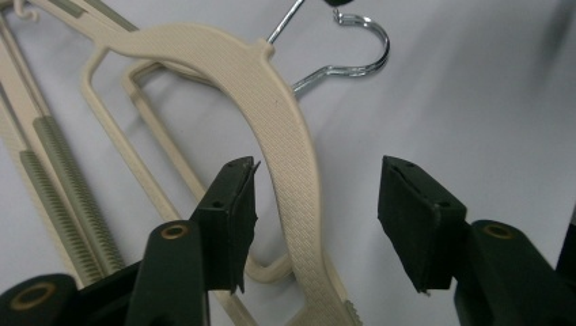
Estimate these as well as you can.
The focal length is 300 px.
sensor-to-surface at (336, 139) distance: 16.4 cm
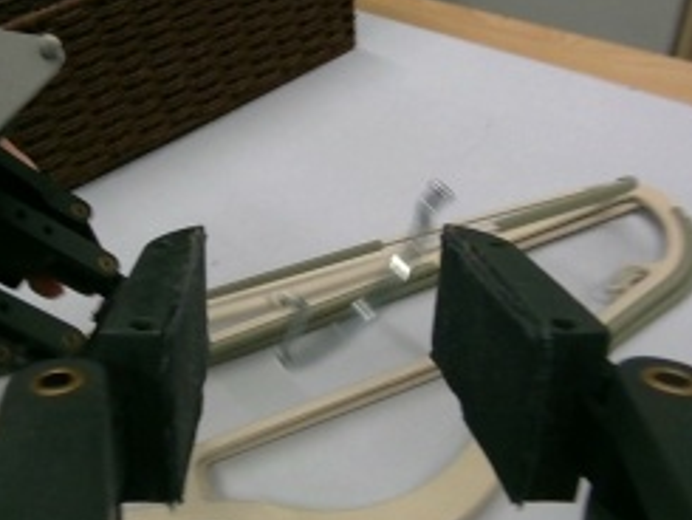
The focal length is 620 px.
sensor-to-surface at (83, 35) distance: 37.6 cm
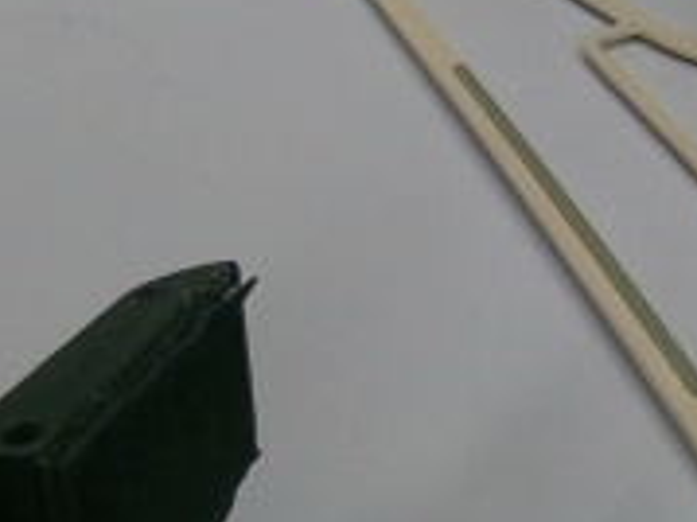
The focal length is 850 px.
sensor-to-surface at (453, 484) distance: 19.8 cm
